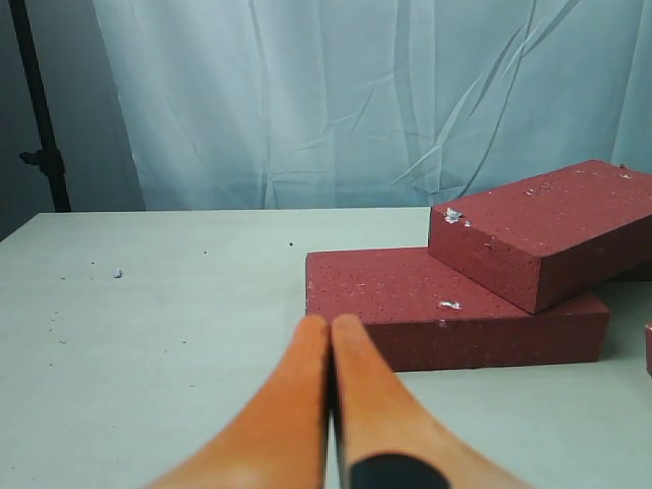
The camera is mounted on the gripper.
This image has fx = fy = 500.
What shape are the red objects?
They are rectangular blocks.
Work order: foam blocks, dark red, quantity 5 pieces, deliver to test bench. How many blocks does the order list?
The order lists 5 pieces.
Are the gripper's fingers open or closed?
Closed, or nearly so
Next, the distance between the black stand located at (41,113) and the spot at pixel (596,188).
About 693 millimeters.
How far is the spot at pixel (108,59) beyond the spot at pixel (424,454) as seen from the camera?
About 603 millimeters.
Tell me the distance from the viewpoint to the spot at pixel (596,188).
About 480 millimeters.
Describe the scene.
Dark red blocks sit on the right side of a pale tabletop, with one resting at an angle on another. A light, creased sheet hangs behind the table, and a black pole stands at the left. Two orange gripper fingers reach in from the bottom.
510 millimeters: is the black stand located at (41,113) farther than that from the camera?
Yes.
